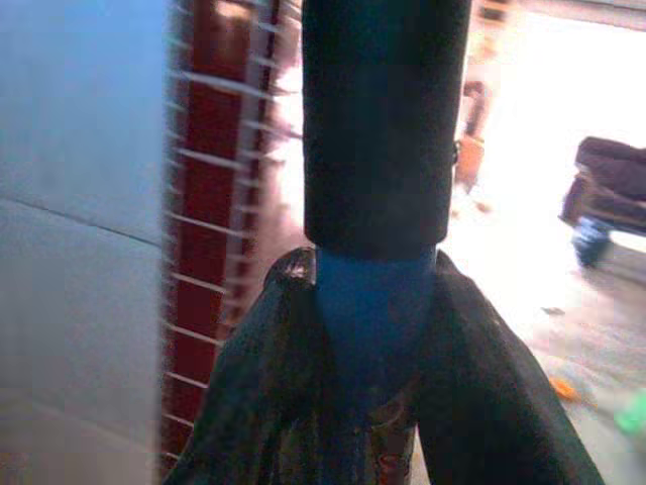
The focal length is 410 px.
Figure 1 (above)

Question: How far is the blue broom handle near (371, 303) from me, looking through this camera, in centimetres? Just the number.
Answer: 6.6

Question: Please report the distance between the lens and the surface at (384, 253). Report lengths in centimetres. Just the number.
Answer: 6.3

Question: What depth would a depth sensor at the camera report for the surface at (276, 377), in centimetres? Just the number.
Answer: 6.2

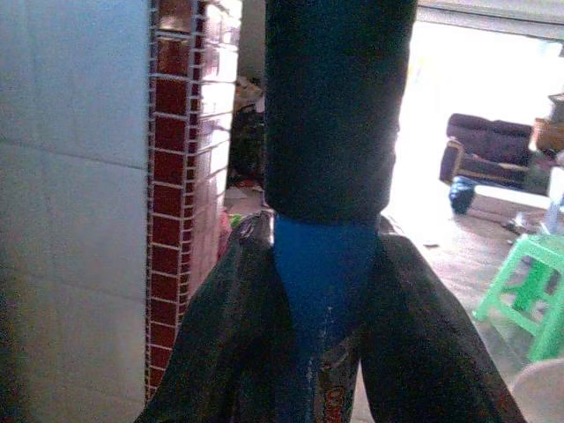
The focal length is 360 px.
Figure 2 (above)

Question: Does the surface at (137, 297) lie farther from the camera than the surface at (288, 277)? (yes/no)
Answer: Yes.

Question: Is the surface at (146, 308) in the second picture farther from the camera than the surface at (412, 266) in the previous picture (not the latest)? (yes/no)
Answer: Yes.

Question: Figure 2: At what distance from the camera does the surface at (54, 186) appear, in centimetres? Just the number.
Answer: 54.0

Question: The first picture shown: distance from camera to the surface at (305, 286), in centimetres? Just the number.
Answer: 7.3

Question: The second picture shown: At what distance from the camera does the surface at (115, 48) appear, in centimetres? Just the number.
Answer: 43.6

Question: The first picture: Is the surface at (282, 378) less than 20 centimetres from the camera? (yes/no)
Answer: Yes.

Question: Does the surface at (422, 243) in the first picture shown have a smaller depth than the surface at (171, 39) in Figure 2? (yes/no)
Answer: Yes.

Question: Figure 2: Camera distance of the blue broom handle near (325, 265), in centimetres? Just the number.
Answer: 6.6

